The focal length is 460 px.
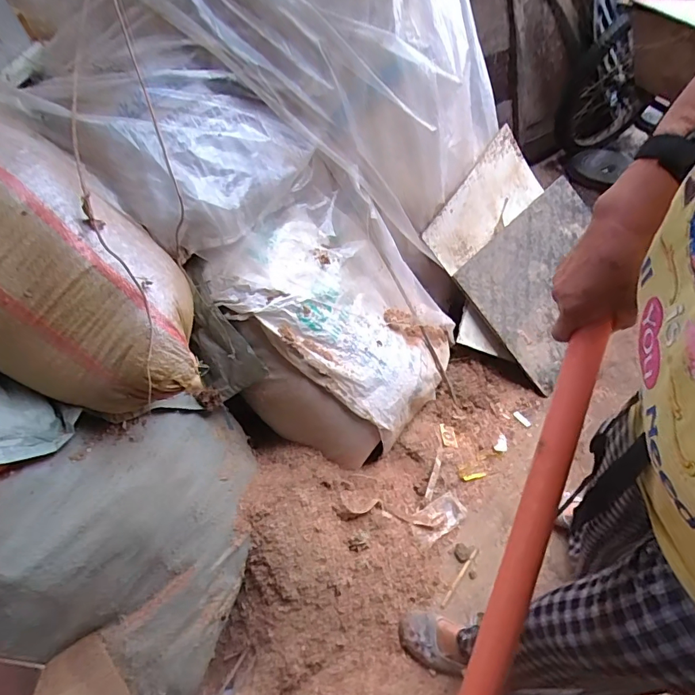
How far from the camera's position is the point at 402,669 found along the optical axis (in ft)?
3.106

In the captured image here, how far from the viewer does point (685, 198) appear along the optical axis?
278 mm

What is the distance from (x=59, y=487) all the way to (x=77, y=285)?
0.992 feet

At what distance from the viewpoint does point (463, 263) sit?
4.402 ft

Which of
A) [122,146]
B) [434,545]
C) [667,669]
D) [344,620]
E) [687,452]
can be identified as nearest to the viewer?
[687,452]

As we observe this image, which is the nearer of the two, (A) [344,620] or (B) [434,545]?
(A) [344,620]

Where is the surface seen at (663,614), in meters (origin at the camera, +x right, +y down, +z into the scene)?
(0.299, 0.252, 0.432)

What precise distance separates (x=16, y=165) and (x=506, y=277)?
1.191 metres

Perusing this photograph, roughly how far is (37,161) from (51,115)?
0.079 metres

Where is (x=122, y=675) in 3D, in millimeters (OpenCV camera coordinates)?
(-381, 556, 776)

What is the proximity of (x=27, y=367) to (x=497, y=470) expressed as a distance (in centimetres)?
108.6

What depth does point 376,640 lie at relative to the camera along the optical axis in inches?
38.45

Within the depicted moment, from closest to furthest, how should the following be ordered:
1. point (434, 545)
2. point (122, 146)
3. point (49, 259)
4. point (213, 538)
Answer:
point (49, 259), point (122, 146), point (213, 538), point (434, 545)

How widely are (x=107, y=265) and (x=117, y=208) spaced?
12.5 centimetres

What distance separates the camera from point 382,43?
90.9 cm

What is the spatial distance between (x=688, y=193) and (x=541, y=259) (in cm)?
124.1

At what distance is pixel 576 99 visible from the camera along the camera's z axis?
1.883m

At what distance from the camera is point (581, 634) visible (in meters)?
0.520

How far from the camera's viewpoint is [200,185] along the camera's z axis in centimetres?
77.0

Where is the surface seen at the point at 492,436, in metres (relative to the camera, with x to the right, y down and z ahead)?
(0.407, 0.250, 1.289)

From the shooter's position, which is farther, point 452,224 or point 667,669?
point 452,224

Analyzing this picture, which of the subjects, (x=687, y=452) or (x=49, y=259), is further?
(x=49, y=259)

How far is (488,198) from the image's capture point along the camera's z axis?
1342mm
